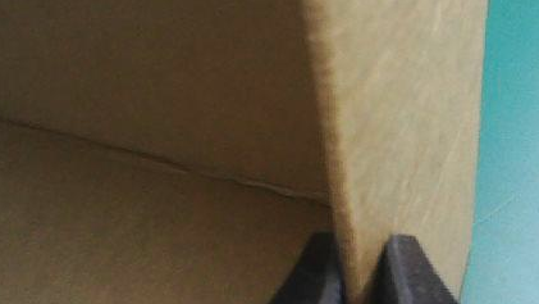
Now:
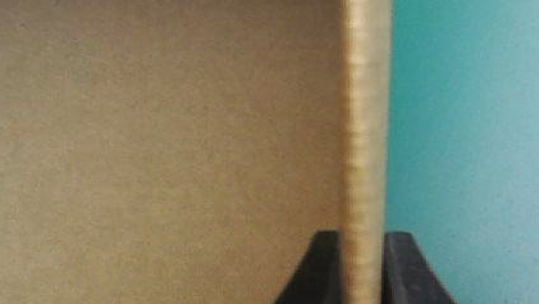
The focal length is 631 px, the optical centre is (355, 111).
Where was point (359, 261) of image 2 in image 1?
moved
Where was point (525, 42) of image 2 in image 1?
out of view
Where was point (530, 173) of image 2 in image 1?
out of view
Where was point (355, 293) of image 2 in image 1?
moved
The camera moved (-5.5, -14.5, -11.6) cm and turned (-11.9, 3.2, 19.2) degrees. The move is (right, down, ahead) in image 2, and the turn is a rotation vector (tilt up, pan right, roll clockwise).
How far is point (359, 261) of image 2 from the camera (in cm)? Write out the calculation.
Match in image 1: it moved, so can't triangulate
Depth by eye ≈ 8.7 cm
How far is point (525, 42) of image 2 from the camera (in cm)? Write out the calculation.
Match in image 1: out of view, so can't triangulate
Depth by eye ≈ 46.5 cm
